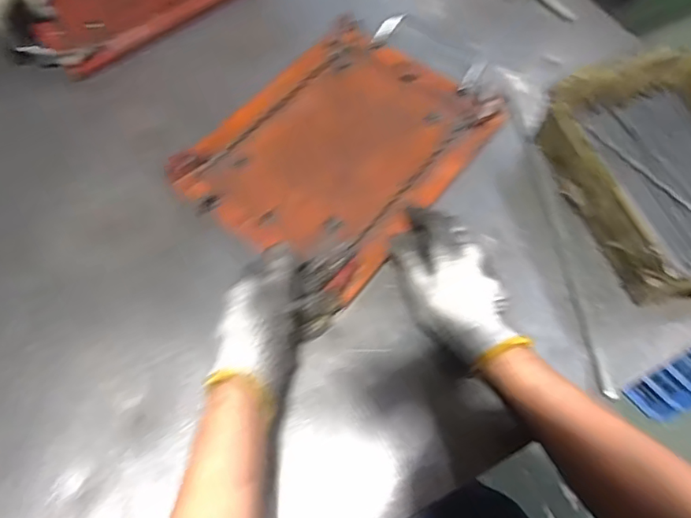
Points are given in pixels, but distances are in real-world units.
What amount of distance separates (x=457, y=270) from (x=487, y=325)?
5.3 cm

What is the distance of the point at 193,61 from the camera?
68.2 cm

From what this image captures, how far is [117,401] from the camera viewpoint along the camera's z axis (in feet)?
1.553

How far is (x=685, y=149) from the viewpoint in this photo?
1.789ft

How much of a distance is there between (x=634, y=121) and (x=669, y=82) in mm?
66

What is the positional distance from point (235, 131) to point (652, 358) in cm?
48.6

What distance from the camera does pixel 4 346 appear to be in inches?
19.66

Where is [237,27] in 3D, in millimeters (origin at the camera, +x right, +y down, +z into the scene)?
(-143, -307, 705)

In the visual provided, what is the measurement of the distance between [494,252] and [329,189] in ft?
0.597

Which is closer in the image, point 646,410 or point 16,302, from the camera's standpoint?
point 16,302

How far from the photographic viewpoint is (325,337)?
503 millimetres

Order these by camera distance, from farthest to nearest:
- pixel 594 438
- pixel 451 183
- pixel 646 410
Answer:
pixel 646 410, pixel 451 183, pixel 594 438

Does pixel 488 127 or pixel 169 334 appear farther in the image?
pixel 488 127

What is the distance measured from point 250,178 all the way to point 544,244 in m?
0.308

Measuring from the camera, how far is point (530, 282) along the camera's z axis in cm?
52.6

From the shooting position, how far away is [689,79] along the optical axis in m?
0.562

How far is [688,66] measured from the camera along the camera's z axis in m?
0.558

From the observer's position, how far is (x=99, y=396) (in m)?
0.478

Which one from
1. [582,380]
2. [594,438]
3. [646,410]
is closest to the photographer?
[594,438]

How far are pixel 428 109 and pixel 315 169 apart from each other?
0.155 m

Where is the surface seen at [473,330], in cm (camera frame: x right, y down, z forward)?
(10.7, 6.0, 44.4)

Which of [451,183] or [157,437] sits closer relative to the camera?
[157,437]

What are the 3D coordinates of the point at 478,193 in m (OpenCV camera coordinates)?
(0.143, -0.071, 0.569)
